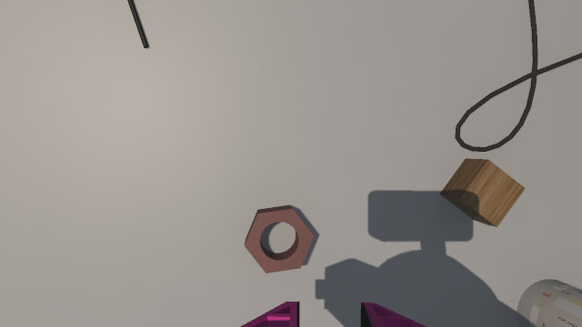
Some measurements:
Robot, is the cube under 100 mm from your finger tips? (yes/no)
no
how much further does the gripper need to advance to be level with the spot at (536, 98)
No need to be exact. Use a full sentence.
Along where the gripper points, the separation between its tips and the spot at (536, 98) is 183 mm.
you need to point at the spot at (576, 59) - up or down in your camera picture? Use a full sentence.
In image space, the end effector points at the spot at (576, 59) after moving up.
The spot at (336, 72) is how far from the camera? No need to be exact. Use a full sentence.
The camera is separated from the spot at (336, 72) by 304 mm.
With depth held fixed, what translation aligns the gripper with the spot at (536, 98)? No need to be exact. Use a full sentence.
Depth aside, aligning with the spot at (536, 98) needs a move of 157 mm to the right and 82 mm up.
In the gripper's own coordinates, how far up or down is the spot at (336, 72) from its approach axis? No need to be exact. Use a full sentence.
The gripper's vertical error to the spot at (336, 72), expressed in its own frame, is 99 mm up.
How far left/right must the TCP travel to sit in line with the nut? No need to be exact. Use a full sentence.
Measured left/right from the fingertips, the nut sits 20 mm to the left.
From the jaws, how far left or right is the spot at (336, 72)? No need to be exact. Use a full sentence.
The left-right offset of the spot at (336, 72) with respect to the end effector is 15 mm to the right.
